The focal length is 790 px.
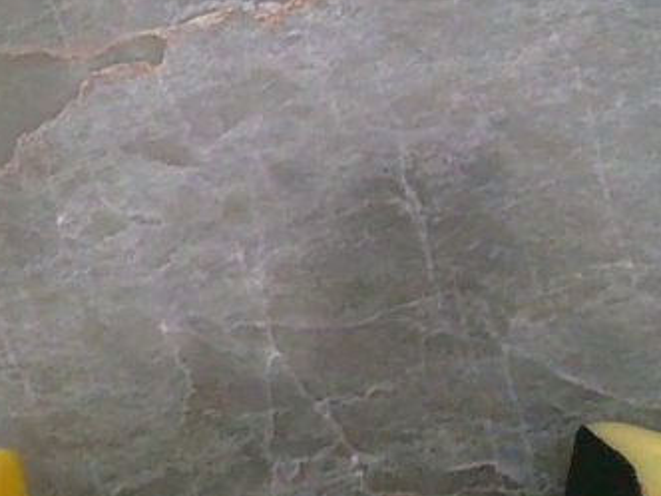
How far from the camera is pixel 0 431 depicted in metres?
0.106

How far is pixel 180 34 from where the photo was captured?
4.07 inches

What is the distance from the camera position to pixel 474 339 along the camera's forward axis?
101 mm

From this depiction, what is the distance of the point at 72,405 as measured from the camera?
10.6 cm

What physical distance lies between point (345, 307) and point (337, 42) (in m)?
0.035

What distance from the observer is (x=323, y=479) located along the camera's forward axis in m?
0.103

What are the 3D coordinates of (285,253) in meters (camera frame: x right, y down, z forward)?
(-0.006, 0.001, 0.103)

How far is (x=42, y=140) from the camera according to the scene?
0.345ft

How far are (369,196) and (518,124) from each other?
0.83 inches

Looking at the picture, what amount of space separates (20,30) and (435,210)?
6.2 cm

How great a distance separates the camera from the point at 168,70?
0.104m

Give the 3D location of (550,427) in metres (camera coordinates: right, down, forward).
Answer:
(0.027, 0.022, 0.101)

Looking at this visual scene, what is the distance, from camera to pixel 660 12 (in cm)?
9.9

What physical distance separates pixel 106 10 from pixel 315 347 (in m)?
0.054

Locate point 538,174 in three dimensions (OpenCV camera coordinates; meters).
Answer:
(0.026, -0.009, 0.100)

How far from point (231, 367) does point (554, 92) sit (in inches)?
2.15

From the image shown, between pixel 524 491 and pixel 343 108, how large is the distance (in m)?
0.053

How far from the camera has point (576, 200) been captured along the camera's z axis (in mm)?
100
